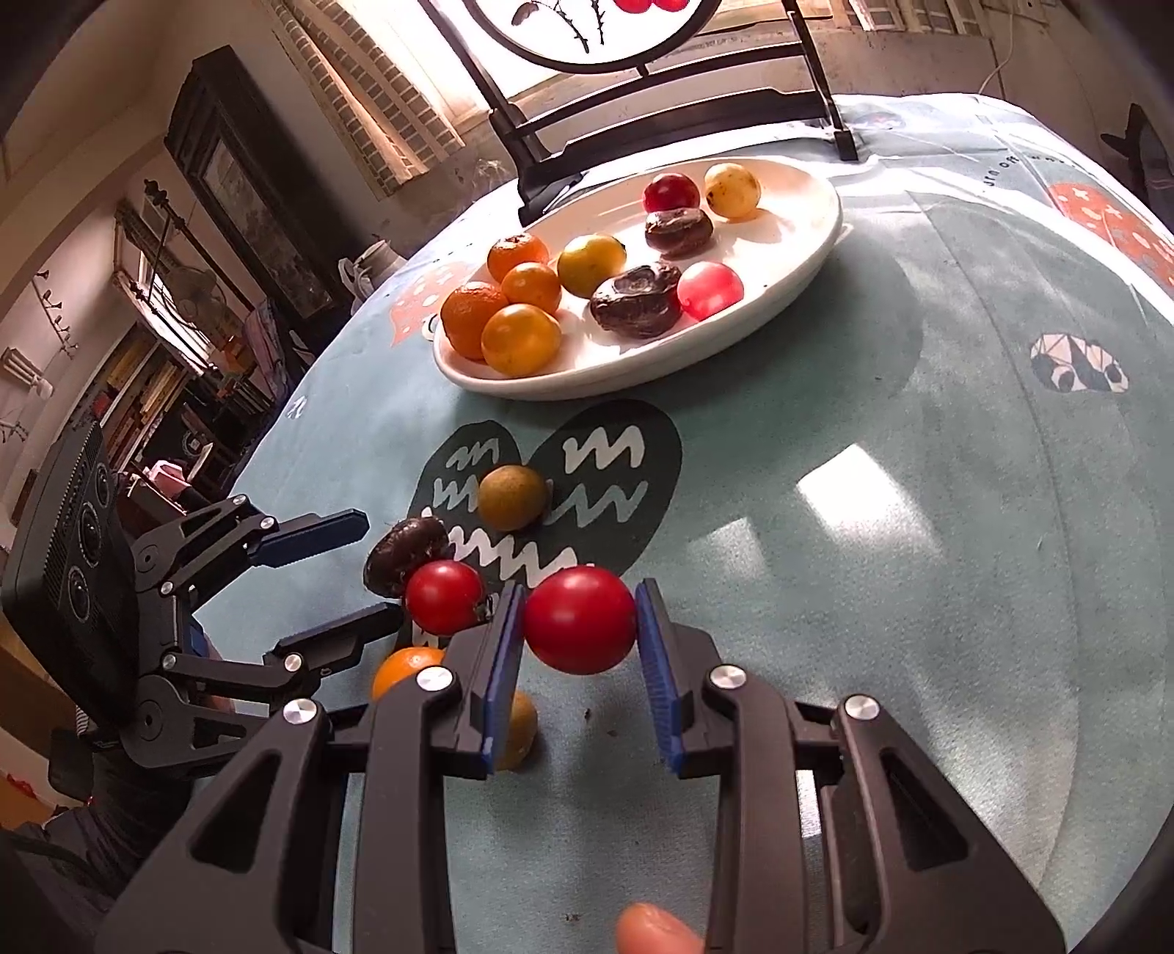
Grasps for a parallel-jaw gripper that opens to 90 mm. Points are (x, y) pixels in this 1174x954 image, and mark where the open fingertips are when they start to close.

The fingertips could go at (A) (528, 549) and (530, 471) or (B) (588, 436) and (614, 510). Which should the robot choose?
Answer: A

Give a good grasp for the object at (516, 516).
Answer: [[470, 506], [596, 507]]

